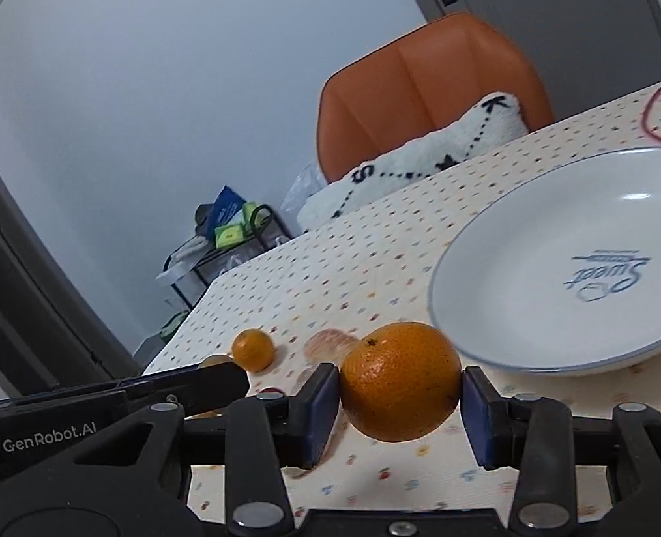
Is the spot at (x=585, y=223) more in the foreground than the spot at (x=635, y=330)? no
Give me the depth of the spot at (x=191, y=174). The camera sees the spot at (x=191, y=174) at a depth of 7.5 ft.
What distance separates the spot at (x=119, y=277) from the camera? The distance from the camera to the spot at (x=119, y=277) is 9.1 ft.
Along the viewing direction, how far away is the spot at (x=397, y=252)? Judging by eye, the spot at (x=397, y=252) is 1.5 ft from the camera.
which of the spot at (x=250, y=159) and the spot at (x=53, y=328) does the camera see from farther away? Of the pair the spot at (x=250, y=159) and the spot at (x=53, y=328), the one farther out is the spot at (x=53, y=328).
